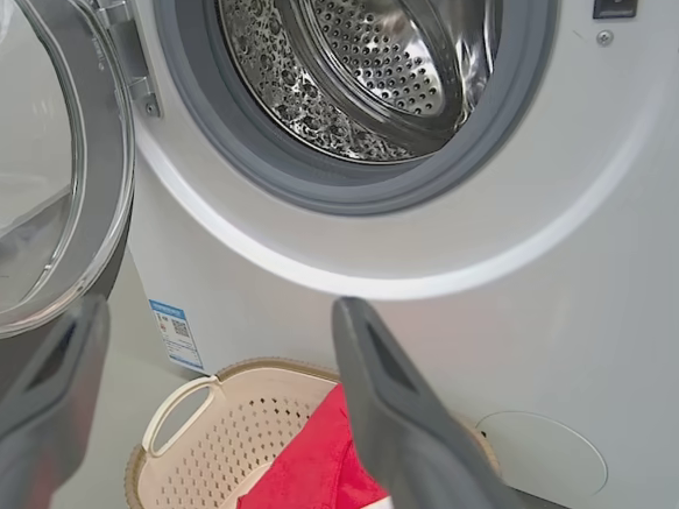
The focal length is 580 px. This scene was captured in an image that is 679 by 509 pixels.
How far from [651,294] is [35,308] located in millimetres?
434

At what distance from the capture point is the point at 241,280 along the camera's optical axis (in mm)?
614

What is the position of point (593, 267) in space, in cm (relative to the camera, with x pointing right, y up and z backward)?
(17.2, -1.0, -45.2)

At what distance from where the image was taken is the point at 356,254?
0.545 m

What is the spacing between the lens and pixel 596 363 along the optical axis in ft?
1.601

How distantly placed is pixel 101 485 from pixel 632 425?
57.3 cm

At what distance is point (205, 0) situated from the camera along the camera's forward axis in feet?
1.655

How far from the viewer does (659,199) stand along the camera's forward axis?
413 millimetres

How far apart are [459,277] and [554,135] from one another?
13.1 centimetres

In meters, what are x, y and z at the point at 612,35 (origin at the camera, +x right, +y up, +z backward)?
(0.157, 0.129, -0.395)

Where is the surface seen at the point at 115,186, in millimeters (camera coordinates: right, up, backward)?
(-179, 57, -439)

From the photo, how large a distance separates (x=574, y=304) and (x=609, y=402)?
0.310 ft

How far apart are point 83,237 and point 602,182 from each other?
0.367 meters

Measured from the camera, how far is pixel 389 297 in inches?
20.98

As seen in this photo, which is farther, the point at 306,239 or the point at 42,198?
the point at 306,239

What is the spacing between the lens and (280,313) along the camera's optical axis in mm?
609

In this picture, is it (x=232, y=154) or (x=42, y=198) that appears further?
(x=232, y=154)

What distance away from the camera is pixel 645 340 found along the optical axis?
0.463 m

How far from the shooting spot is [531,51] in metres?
0.417

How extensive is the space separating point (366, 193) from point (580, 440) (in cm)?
28.0
